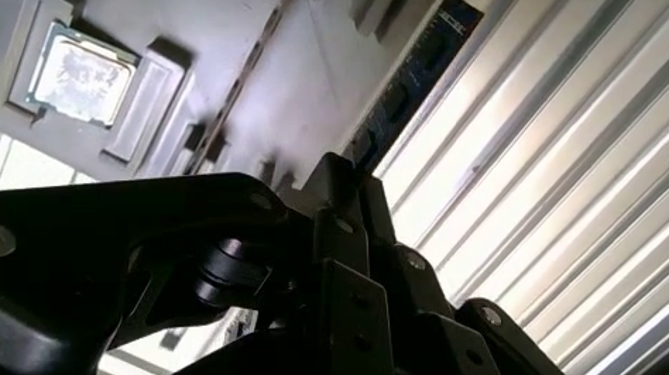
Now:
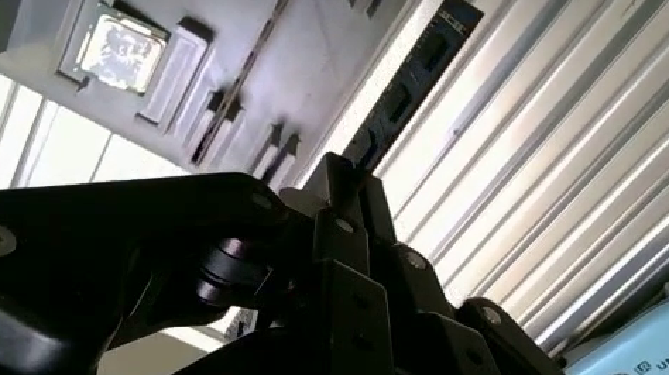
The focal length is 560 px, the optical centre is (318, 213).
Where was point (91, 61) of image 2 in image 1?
[46, 89]
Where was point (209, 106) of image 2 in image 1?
[188, 142]
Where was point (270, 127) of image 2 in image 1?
[260, 164]
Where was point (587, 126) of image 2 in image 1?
[629, 164]
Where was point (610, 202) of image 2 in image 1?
[651, 249]
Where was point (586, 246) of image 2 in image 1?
[621, 297]
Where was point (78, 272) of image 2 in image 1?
on the gripper
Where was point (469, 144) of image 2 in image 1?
[492, 183]
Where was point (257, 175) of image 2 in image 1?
hidden
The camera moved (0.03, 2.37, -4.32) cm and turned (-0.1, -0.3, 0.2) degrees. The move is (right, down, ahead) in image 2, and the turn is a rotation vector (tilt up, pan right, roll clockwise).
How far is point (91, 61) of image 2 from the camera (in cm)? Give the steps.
In image 1: (46, 89)
Lens distortion: small
With the camera's turn undone = (46, 89) rotated by (0.1, 0.3, -0.2) degrees = (49, 89)
Disparity in x = 49 - 91 = -42 px
Pixels from centre = 49 - 318 = -269 px
Depth = (focal length * move right - pixels from centre * move ahead) / disparity = (560 * 0.03 - (-269) * (-4.32)) / (-42) = (16.8 - 1162.08) / (-42) = -1145.28 / (-42) = 27.3 cm
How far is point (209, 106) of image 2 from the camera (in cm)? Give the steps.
In image 1: (188, 142)
Lens distortion: small
With the camera's turn undone = (188, 142) rotated by (0.1, 0.3, -0.2) degrees = (191, 142)
Disparity in y = 142 - 106 = 36 px
Pixels from centre = 142 - 213 = -71 px
Depth = (focal length * move down - pixels from centre * move ahead) / disparity = (560 * 2.37 - (-71) * (-4.32)) / 36 = (1327.2 - 306.72) / 36 = 1020.48 / 36 = 28.3 cm
